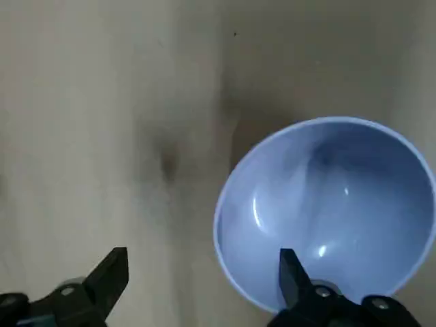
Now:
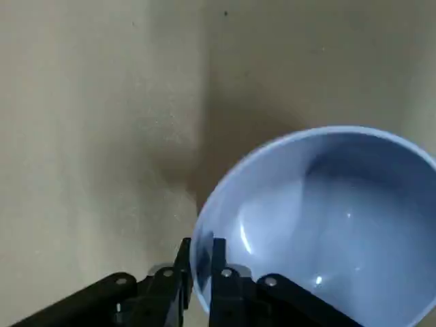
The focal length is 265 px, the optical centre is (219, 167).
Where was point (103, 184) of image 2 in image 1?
[129, 177]
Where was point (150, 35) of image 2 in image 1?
[172, 51]
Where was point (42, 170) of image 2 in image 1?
[78, 165]
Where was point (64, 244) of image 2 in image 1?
[94, 229]
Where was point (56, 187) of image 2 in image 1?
[89, 179]
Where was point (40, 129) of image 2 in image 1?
[78, 129]
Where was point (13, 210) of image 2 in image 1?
[52, 199]
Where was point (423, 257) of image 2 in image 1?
[402, 237]
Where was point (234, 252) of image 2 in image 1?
[242, 235]
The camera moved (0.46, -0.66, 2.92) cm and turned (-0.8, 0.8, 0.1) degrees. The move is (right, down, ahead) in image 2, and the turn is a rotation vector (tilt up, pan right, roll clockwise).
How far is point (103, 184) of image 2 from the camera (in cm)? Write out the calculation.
Match in image 1: (129, 177)
Lens distortion: small
With the camera's turn undone = (129, 177) rotated by (0.8, -0.8, -0.1) degrees = (125, 173)
Shift in x = 125 - 103 = 22 px
Pixels from centre = 125 - 219 = -94 px
Depth = (focal length * move right - pixels from centre * move ahead) / shift = (265 * 0.46 - (-94) * 2.92) / 22 = (121.9 - (-274.48)) / 22 = 396.38 / 22 = 18.0 cm
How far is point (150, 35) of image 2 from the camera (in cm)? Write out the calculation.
Match in image 1: (172, 51)
Lens distortion: small
With the camera's turn undone = (172, 51) rotated by (0.8, -0.8, -0.1) degrees = (168, 46)
Shift in x = 168 - 150 = 18 px
Pixels from centre = 168 - 219 = -51 px
Depth = (focal length * move right - pixels from centre * move ahead) / shift = (265 * 0.46 - (-51) * 2.92) / 18 = (121.9 - (-148.92)) / 18 = 270.82 / 18 = 15.0 cm
